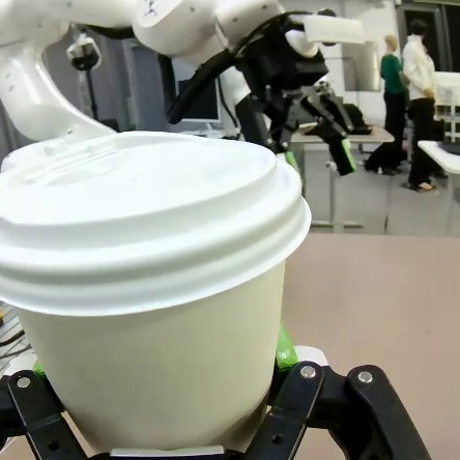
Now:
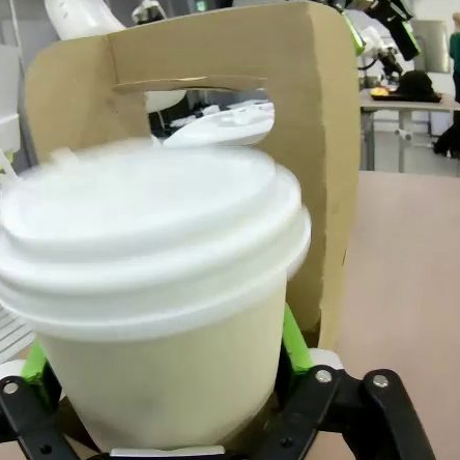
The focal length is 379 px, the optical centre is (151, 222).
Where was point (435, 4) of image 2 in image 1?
[367, 25]
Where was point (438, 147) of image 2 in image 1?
[369, 164]
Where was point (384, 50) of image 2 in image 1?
[316, 84]
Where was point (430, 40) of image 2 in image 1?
[361, 62]
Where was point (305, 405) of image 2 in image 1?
on the gripper
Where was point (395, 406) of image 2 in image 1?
on the gripper
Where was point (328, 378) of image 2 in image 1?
on the gripper
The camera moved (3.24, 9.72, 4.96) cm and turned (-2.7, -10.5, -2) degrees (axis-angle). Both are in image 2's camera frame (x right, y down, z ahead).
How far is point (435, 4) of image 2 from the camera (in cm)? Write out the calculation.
In image 1: (367, 25)
Lens distortion: too large to triangulate
Depth ≈ 374.4 cm
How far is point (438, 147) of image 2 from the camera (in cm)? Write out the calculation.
In image 1: (369, 164)
Lens distortion: too large to triangulate
Depth ≈ 360.9 cm
